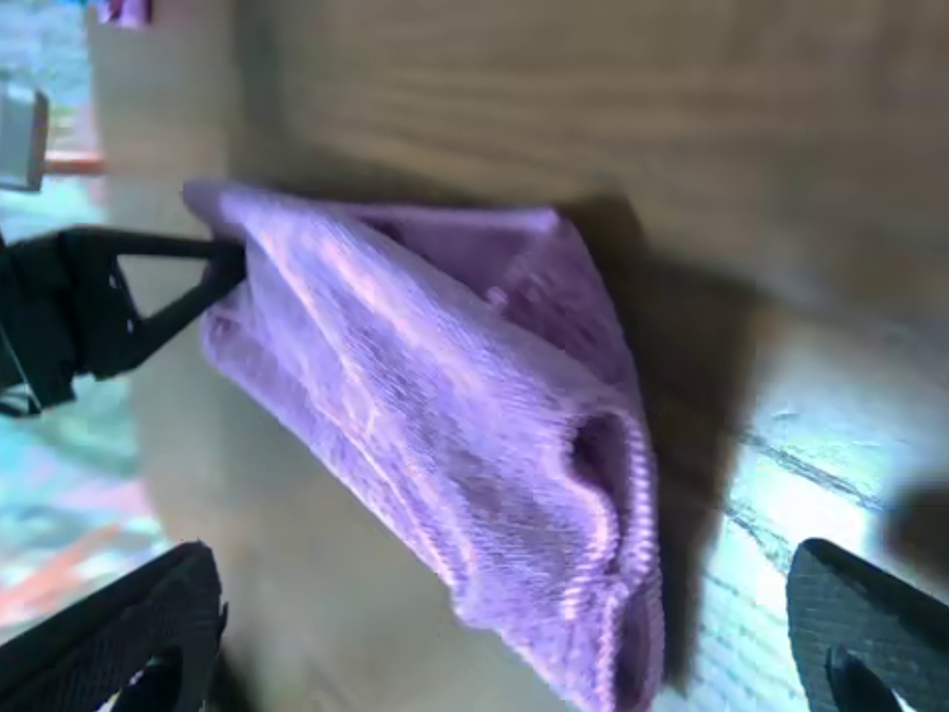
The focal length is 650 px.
What's the left-right and up-down distance between where the gripper is pointing and the purple cloth @ (414, 331)?
Left 0.019 m; up 0.013 m.

The purple cloth @ (414, 331): how far in front of the fingers, along the direction the hand points?
0.069 m.

